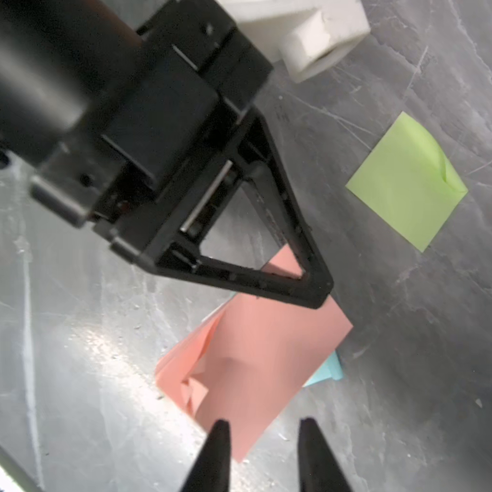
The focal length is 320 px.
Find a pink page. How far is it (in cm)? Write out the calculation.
Location: (236, 371)
Edges: (194, 417), (297, 307)
Span in the image = √((297 - 194)² + (417 - 307)²) = 151 px
True span ≈ 6.0 cm
Distance = focal length · true span / span in the image = 320 · 6.0 / 151 = 12.7 cm
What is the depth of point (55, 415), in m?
0.220
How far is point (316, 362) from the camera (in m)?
0.147
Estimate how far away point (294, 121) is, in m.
0.252
